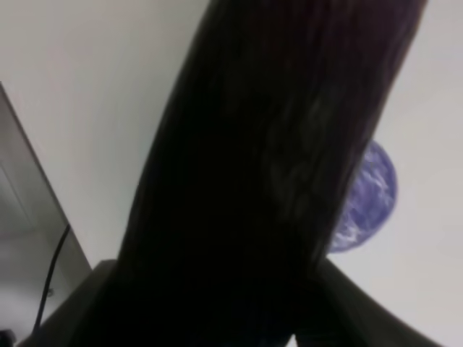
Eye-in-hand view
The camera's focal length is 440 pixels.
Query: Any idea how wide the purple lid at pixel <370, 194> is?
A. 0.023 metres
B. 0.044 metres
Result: A
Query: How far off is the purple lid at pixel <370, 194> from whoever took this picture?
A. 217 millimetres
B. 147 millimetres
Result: A
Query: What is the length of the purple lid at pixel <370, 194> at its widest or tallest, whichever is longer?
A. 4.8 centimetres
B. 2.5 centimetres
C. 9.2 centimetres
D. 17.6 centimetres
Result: A
